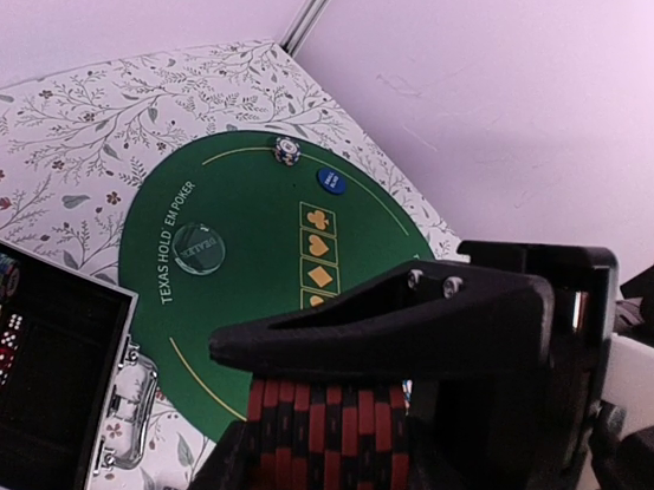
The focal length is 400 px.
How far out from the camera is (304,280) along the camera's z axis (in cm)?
48.9

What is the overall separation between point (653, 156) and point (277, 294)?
0.637 meters

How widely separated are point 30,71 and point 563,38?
796 millimetres

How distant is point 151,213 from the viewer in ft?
1.384

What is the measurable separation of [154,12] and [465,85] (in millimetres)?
534

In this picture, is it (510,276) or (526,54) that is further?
(526,54)

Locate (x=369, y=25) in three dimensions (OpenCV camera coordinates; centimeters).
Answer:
(8.4, -42.9, 70.6)

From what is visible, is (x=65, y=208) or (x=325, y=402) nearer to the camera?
(x=325, y=402)

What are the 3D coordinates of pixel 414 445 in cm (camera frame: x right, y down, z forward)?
(1.9, 4.3, 7.7)

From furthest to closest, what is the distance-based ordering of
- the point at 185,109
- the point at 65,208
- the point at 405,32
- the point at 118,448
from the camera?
the point at 405,32
the point at 185,109
the point at 65,208
the point at 118,448

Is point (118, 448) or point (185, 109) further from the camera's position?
point (185, 109)

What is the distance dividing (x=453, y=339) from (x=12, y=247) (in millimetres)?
370

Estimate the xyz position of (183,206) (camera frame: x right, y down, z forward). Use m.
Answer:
(-0.167, -0.045, 0.450)

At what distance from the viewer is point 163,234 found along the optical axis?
1.370 feet

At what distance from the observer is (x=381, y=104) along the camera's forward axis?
77.1cm

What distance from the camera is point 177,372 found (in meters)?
0.351

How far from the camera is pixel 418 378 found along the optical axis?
8.3 centimetres

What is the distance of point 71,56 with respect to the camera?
1.428 ft

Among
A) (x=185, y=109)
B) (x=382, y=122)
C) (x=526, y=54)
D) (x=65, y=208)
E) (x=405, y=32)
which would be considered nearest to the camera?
(x=65, y=208)

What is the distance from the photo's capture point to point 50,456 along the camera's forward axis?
240mm

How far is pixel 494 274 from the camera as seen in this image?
0.092 metres

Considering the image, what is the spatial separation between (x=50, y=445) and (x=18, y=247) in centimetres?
17.5

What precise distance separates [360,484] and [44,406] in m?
0.320
